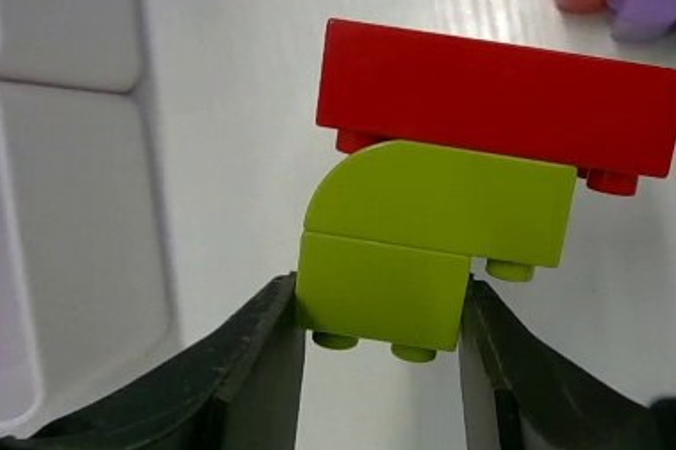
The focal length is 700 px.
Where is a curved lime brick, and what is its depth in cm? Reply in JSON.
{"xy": [403, 193], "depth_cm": 12.6}
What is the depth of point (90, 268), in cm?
21.2
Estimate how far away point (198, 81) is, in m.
0.247
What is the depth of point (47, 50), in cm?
20.0
